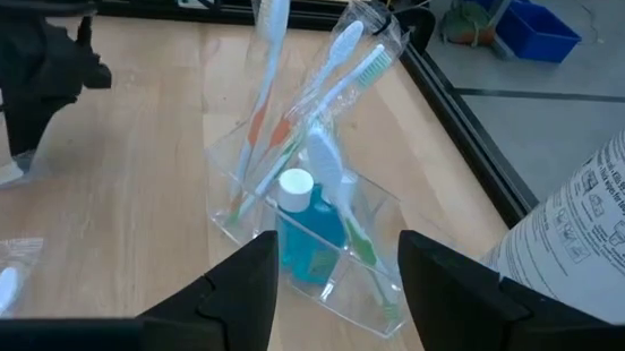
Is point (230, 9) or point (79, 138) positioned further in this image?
point (230, 9)

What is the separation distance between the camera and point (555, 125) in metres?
2.197

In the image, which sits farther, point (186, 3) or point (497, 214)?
point (186, 3)

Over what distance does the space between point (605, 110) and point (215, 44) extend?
282.4 centimetres

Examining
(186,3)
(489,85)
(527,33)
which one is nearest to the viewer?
(186,3)

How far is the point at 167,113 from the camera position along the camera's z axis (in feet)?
1.288

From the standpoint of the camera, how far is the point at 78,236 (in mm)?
281

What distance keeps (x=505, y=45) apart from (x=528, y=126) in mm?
858

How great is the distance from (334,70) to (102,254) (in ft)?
0.734

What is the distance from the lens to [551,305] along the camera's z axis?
0.064m

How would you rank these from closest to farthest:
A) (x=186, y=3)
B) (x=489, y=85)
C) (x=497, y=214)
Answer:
(x=497, y=214), (x=186, y=3), (x=489, y=85)

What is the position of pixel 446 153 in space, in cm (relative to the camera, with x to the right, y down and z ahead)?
(16.0, -2.6, 44.2)

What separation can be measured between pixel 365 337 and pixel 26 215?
28.3 cm

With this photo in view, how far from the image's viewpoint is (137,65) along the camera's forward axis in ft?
1.441

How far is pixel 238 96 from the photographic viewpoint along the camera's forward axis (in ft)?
1.431

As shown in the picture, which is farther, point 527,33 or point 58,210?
point 527,33

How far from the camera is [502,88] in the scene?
2324mm

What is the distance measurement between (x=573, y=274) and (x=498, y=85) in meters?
2.464

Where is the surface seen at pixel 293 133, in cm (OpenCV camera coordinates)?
(-1.4, -3.1, 26.5)

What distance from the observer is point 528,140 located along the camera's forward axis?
6.635 feet

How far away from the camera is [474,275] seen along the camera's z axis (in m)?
0.075

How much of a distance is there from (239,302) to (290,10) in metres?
0.578

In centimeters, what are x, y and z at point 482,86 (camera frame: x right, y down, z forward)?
(105.3, -55.1, 229.8)
